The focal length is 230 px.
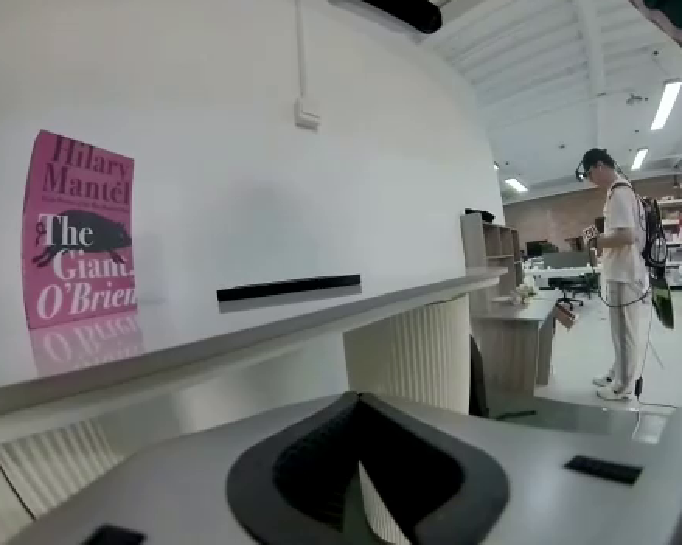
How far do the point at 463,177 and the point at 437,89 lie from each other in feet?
2.14

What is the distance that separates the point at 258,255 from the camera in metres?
0.62

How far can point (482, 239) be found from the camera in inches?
44.91

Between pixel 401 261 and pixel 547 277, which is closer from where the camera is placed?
pixel 401 261

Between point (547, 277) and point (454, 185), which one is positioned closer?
point (454, 185)

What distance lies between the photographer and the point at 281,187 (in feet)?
2.19

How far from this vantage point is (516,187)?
3978 millimetres

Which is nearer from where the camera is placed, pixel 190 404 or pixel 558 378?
pixel 190 404

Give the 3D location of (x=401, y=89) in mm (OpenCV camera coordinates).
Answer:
(311, -981, 1050)

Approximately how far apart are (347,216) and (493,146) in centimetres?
347.9

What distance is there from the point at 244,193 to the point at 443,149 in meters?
1.17

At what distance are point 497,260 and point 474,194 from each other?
469 mm

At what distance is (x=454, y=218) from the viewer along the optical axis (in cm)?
120.1

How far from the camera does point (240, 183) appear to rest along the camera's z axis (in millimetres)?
600

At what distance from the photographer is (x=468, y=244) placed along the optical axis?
120.2 centimetres

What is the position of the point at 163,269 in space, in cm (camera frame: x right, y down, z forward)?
(-41.9, -1.0, 48.5)

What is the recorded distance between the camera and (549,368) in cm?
119.9
